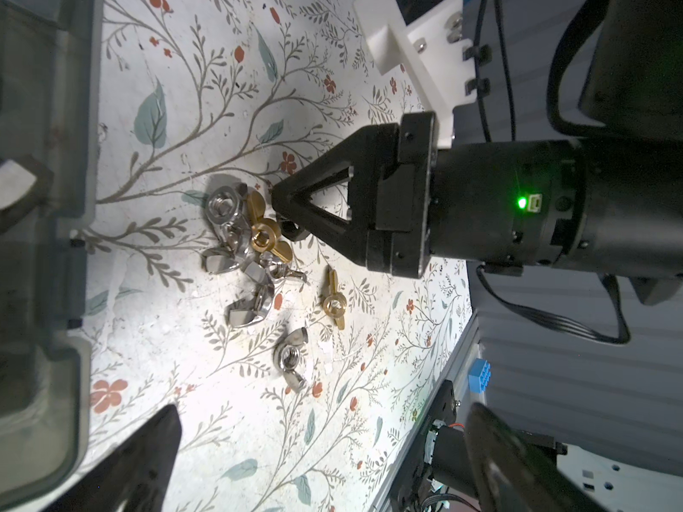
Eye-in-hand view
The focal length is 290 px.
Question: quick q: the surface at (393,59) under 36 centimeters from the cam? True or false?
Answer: true

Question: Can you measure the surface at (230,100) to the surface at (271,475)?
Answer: 23.0 centimeters

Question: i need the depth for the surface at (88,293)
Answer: 11.6 centimeters

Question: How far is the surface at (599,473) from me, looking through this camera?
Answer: 28.3 centimeters

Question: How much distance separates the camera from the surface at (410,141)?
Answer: 12.6 centimeters

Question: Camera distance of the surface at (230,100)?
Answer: 17.2 centimeters

